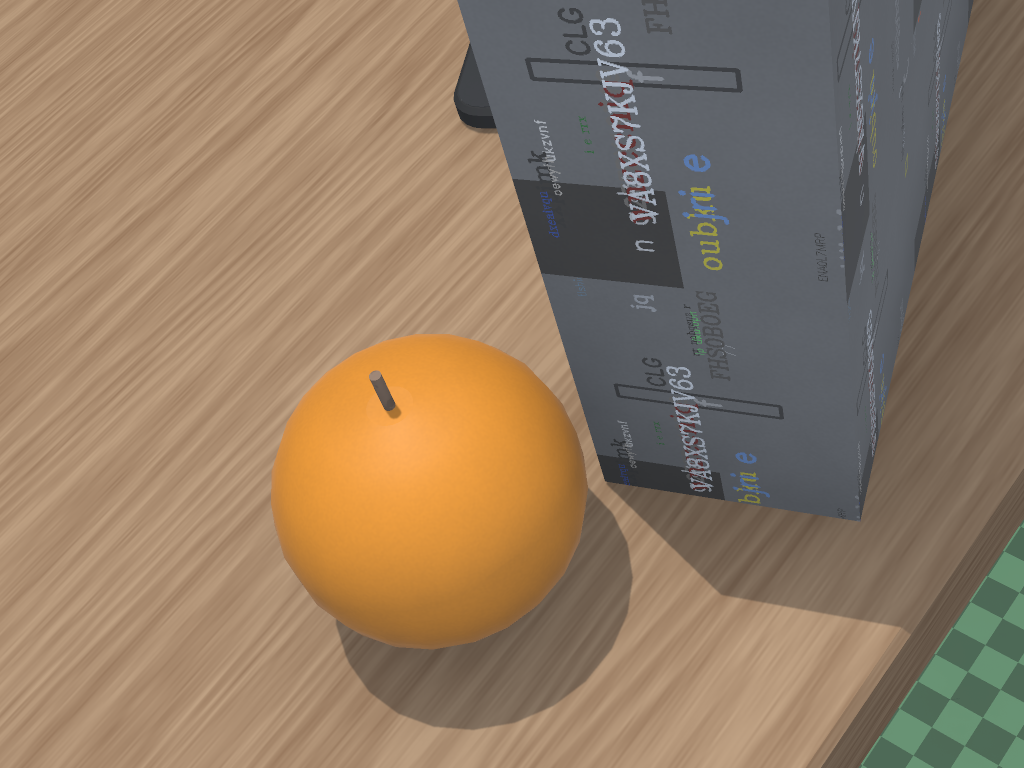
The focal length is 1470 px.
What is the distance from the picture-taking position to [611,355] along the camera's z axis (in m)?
0.304

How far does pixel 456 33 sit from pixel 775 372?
212 millimetres

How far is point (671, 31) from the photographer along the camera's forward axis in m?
0.228

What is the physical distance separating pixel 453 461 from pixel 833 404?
0.077 m

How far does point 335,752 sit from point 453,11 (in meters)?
0.248

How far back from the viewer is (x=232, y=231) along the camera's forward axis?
1.407ft

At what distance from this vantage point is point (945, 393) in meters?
0.343

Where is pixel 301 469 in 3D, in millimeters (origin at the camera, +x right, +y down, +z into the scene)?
(-43, 17, 298)

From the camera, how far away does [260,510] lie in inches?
14.40

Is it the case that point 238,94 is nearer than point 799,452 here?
No

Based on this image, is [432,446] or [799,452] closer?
[432,446]

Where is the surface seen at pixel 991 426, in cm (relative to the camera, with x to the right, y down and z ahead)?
(10.9, 1.0, 33.5)

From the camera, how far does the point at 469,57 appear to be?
44.0 centimetres

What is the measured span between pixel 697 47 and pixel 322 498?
11.9 cm

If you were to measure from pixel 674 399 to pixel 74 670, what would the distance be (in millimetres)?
157

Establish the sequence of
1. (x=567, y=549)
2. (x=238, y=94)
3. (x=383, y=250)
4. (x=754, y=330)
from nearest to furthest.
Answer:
(x=754, y=330)
(x=567, y=549)
(x=383, y=250)
(x=238, y=94)

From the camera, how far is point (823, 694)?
0.305m

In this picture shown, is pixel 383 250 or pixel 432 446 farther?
pixel 383 250

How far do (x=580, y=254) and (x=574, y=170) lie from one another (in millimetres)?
23

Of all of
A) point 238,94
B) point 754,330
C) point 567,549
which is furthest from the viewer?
point 238,94

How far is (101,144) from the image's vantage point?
46.6 centimetres

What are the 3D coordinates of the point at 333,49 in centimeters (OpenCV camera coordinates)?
(-5.7, -10.7, 47.0)

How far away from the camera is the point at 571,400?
365 mm
